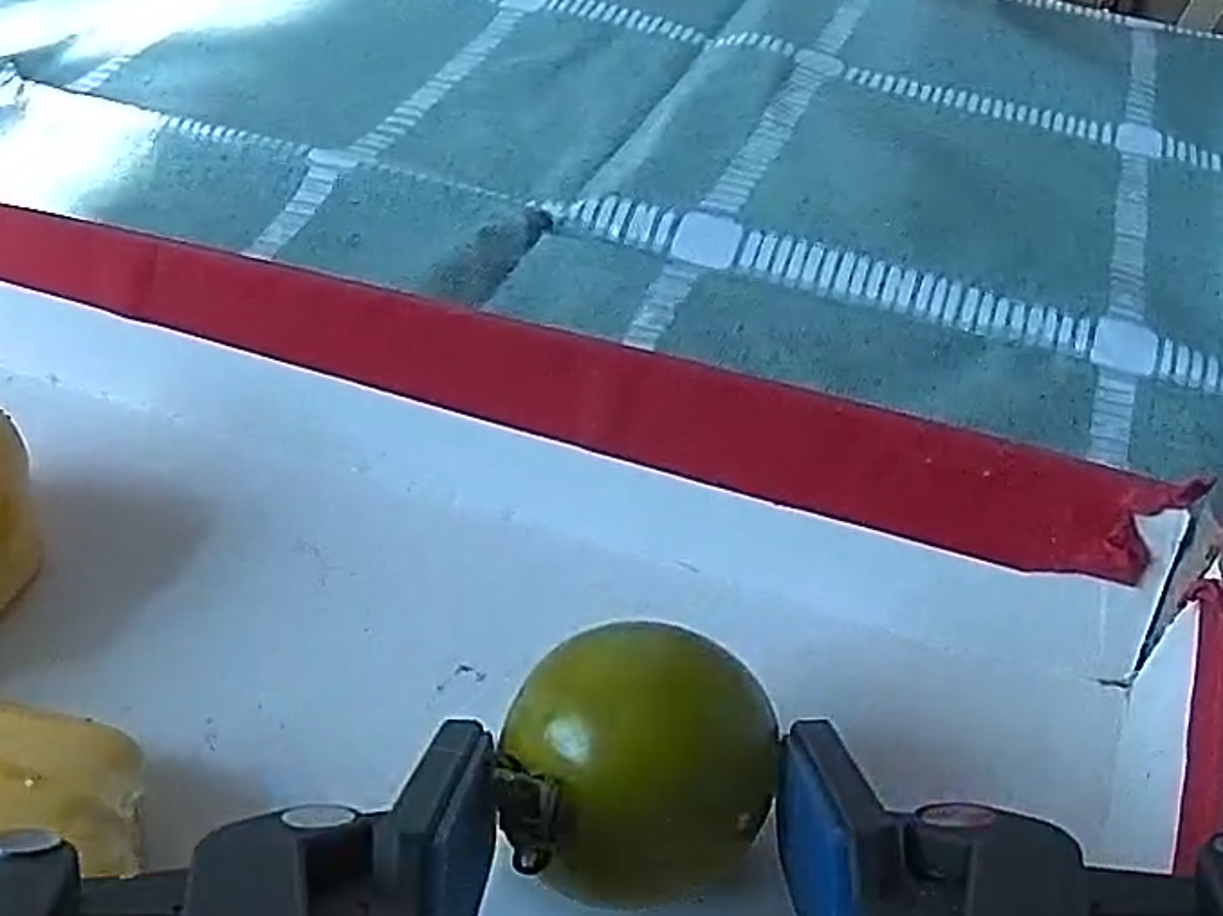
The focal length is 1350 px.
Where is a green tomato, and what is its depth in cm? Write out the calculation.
Location: (641, 740)
Endpoints: (639, 622), (639, 904)
Size in pixels = 904 - 622 = 282 px
Physical size: about 3.0 cm
Depth = focal length * physical size / size in pixels = 1350 * 3.0 / 282 = 14.4 cm
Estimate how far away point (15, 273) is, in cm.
23.4
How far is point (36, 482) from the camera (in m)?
0.217
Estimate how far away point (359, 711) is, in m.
0.187
